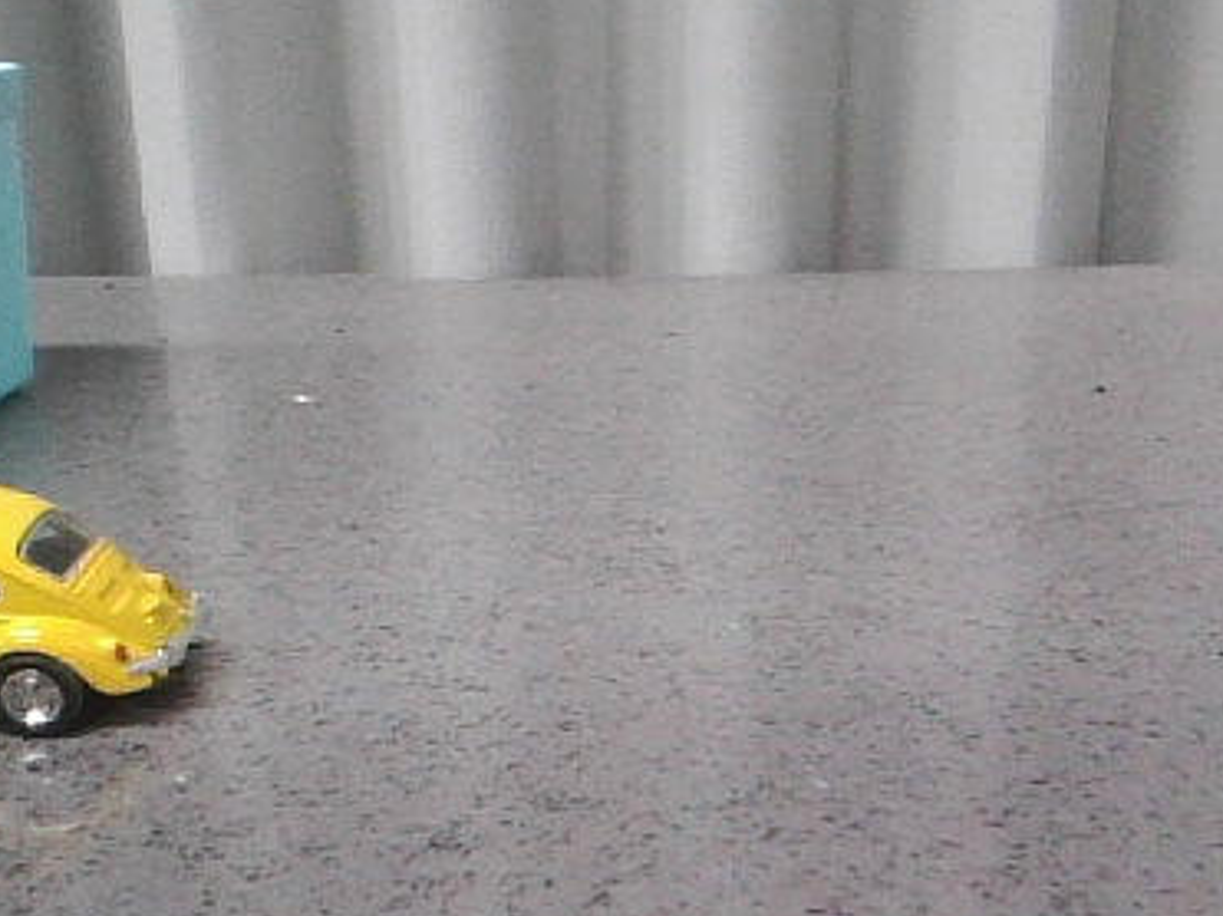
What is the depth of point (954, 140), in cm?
72.1
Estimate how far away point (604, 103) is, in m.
0.768
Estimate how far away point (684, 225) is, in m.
0.730
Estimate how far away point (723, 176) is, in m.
0.704
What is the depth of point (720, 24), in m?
0.683
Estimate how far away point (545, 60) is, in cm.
73.3
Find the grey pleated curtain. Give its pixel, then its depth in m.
(222, 74), 0.708 m
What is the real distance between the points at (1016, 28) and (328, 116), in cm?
32.1
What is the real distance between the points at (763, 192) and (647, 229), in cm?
9.7
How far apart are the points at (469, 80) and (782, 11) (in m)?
0.136
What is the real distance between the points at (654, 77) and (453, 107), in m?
0.107
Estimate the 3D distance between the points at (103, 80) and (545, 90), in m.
0.230
